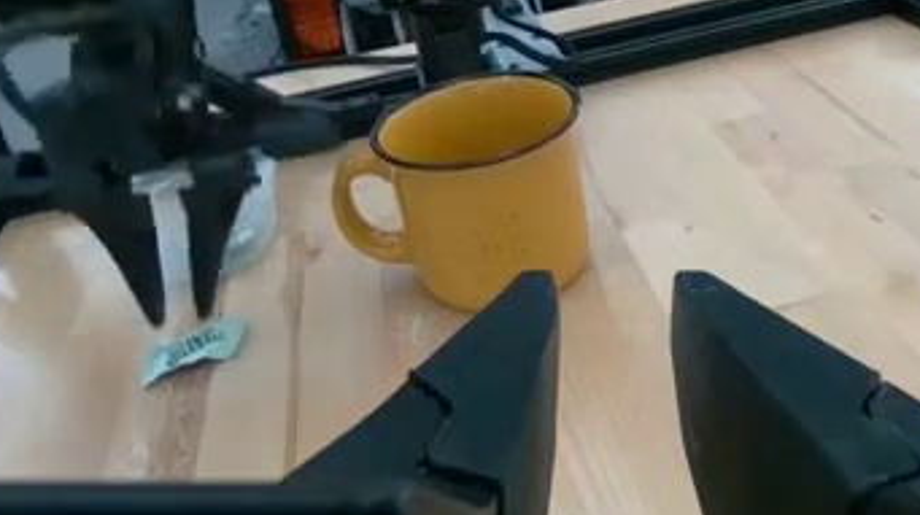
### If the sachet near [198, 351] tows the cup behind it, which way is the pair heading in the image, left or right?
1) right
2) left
2

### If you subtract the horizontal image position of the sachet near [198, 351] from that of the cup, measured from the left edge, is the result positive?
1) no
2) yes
2

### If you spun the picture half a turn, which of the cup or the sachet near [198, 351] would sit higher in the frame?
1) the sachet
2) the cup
1

